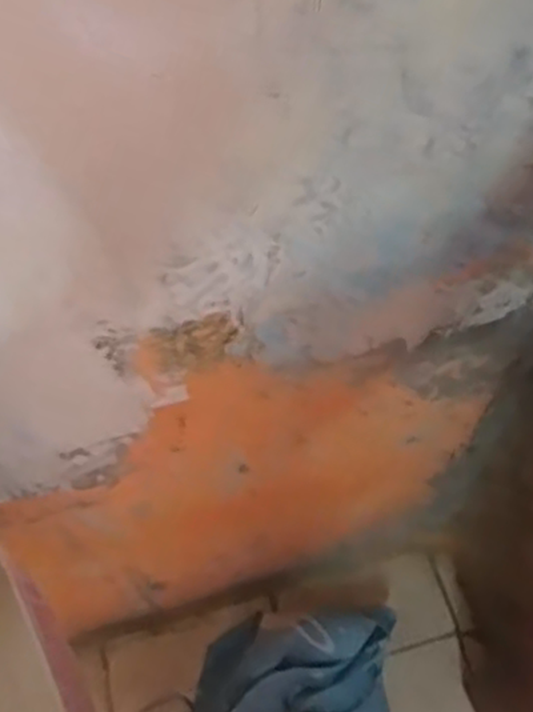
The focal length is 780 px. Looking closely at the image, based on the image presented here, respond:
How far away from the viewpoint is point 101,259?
1.742 ft

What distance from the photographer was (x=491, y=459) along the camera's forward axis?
1184mm

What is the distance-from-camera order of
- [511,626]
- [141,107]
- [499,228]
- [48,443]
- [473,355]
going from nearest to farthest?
[141,107]
[499,228]
[48,443]
[473,355]
[511,626]

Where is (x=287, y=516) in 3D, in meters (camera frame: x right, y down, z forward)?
(0.029, 0.217, 1.109)

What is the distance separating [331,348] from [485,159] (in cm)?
25.3

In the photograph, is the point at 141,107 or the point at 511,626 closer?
the point at 141,107

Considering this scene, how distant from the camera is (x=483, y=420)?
1043 mm

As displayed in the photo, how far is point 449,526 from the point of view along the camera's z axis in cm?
145.1

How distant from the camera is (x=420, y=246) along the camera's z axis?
62.9 centimetres

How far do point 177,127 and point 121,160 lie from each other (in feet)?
0.129

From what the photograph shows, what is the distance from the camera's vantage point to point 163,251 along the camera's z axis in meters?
0.542

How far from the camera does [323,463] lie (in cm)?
100.4

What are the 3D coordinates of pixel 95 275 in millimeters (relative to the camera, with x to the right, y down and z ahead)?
(-120, -58, 546)

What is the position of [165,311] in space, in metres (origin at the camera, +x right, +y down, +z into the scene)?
(-0.078, -0.036, 0.610)

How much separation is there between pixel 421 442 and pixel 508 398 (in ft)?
0.431

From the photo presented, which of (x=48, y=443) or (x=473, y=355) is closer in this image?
(x=48, y=443)

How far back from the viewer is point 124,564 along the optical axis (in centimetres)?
117.3

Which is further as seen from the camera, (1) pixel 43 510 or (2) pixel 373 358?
(1) pixel 43 510

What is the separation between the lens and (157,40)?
1.280 ft

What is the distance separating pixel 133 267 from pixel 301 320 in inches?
7.01

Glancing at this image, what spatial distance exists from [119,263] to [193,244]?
2.10 inches

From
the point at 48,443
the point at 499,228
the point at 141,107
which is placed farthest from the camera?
the point at 48,443

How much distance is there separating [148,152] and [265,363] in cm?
30.9
